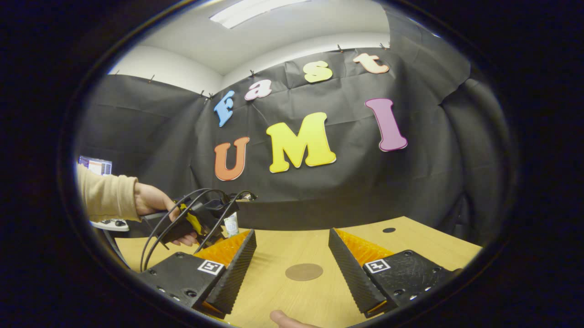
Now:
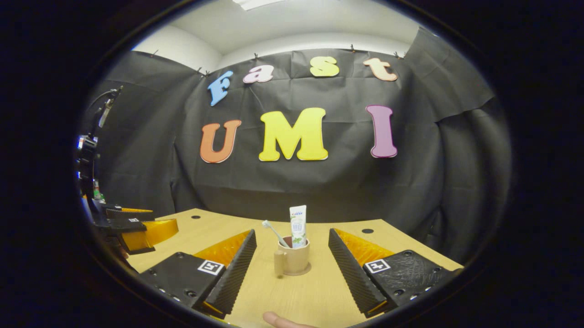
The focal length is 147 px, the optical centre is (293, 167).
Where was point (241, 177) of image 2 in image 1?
[255, 190]
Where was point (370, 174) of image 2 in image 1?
[383, 169]
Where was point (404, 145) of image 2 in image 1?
[413, 133]
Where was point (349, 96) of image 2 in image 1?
[347, 95]
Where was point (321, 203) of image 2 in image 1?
[339, 207]
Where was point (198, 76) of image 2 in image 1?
[203, 99]
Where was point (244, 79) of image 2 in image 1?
[246, 97]
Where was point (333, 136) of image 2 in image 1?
[338, 137]
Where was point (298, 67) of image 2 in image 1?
[293, 76]
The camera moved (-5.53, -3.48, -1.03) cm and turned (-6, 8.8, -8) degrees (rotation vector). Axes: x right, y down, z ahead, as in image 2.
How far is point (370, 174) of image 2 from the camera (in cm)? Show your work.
Match in image 1: (383, 169)
Lens distortion: too large to triangulate
Depth ~ 60.3 cm
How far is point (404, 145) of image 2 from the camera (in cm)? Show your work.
Match in image 1: (413, 133)
Lens distortion: too large to triangulate
Depth ~ 55.5 cm
